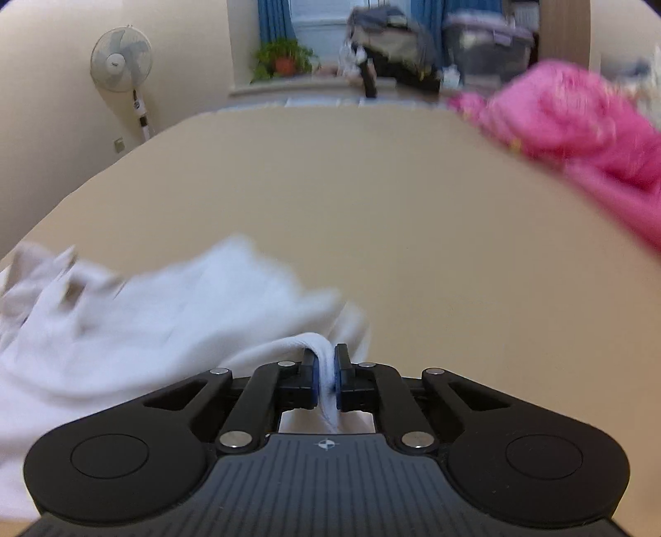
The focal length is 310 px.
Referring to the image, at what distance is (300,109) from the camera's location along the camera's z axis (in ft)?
3.516

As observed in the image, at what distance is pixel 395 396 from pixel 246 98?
78.28 inches

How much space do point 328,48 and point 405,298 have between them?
7.501 ft

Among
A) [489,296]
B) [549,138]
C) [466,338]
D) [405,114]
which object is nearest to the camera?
[466,338]

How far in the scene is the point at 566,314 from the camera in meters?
0.278

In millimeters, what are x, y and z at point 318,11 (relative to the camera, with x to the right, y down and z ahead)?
(-66, -1996, 1690)

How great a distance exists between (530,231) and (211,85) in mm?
1900

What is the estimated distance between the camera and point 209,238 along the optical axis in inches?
15.99

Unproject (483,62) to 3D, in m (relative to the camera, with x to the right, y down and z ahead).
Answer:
(0.924, -1.266, 1.326)

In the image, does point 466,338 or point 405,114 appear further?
point 405,114

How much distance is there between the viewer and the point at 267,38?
5.785 feet

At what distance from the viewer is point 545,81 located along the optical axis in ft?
2.125

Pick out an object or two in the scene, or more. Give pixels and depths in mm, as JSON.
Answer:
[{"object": "fan", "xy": [119, 62], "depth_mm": 1118}, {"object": "potted plant", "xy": [283, 58], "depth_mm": 1690}]

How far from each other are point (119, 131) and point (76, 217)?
59.50 inches

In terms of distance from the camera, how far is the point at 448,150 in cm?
68.8

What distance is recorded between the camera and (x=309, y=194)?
1.616ft

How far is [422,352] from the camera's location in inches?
10.19

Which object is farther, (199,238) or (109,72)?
(109,72)
